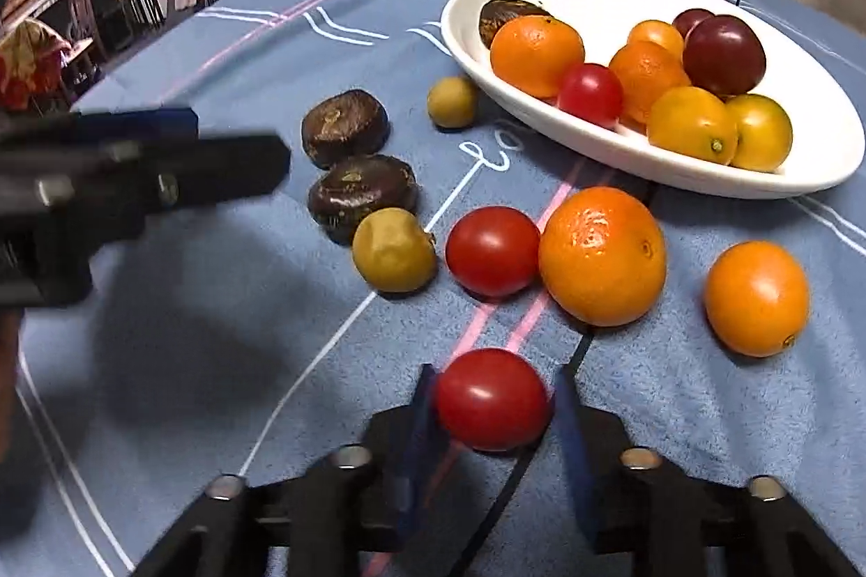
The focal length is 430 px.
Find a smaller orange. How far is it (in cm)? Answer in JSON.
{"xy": [757, 298], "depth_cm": 11.4}
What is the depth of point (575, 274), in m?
0.122
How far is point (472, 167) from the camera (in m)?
0.181
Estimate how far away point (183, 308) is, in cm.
13.9
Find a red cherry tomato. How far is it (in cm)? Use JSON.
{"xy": [492, 399], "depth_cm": 10.1}
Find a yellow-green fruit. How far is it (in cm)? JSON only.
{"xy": [394, 249], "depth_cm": 13.3}
